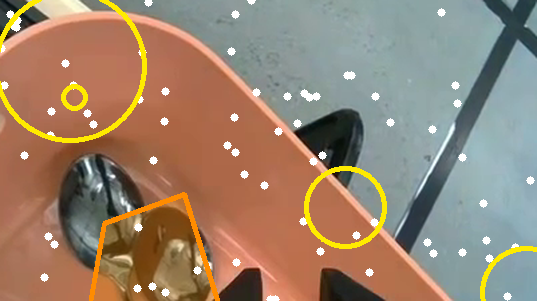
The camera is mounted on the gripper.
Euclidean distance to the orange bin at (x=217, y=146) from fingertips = 4.0 inches
